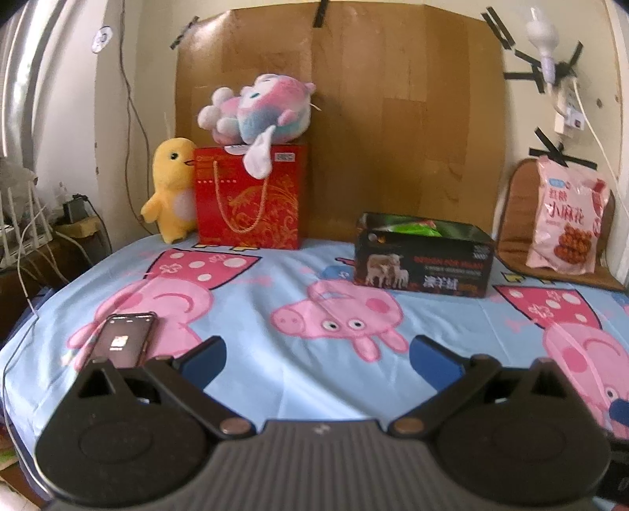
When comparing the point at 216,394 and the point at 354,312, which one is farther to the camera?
the point at 354,312

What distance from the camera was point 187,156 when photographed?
1.619 ft

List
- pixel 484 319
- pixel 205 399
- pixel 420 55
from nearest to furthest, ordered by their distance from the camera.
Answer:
pixel 205 399
pixel 484 319
pixel 420 55

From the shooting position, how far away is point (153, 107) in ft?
1.867

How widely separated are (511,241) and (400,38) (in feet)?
1.611

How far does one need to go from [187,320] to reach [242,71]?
0.520 metres

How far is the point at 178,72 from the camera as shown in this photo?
1.722ft

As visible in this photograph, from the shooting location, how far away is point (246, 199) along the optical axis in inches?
20.00

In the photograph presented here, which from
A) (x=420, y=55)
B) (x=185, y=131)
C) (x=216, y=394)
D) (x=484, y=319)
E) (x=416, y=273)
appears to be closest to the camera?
(x=216, y=394)

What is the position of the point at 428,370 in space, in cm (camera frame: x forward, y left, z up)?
(11.5, -4.6, -4.3)

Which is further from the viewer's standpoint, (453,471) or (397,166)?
(397,166)

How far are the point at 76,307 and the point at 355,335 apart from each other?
15.64 inches

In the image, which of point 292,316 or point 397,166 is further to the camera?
point 397,166

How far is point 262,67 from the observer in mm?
499

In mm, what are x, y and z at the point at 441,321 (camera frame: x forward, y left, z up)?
(329, -144, -61)

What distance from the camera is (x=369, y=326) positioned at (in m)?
0.323

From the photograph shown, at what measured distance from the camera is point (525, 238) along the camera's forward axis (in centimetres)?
53.8

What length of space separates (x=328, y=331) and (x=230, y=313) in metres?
0.118

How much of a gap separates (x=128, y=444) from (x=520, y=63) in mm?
762

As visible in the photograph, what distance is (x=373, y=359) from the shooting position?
0.897 feet

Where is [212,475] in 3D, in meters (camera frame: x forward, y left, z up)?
(0.043, 0.020, -0.039)

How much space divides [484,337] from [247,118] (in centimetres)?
47.0

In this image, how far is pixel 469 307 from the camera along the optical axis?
1.168 feet
